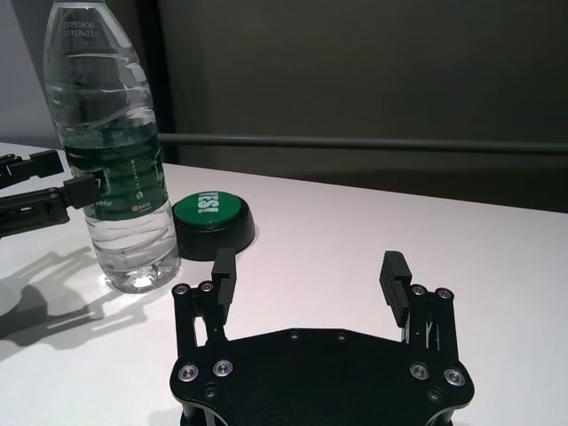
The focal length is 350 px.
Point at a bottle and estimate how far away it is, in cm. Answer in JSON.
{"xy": [98, 89], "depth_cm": 21.0}
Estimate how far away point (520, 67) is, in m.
0.764
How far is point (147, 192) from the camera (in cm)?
25.4
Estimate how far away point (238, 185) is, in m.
0.454
